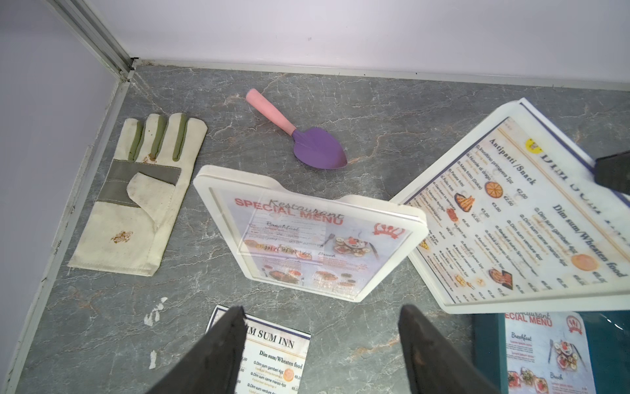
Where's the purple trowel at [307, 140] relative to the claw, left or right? From what I can see, left.
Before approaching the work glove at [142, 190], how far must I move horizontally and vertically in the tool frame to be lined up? Shift 28.5 centimetres to the left and 7.0 centimetres down.
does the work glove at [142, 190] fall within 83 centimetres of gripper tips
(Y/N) Y
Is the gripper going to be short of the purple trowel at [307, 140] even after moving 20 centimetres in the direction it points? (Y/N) Y
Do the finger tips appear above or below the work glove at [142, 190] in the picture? In the picture, the finger tips are below the work glove at [142, 190].
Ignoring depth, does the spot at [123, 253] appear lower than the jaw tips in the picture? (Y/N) N.
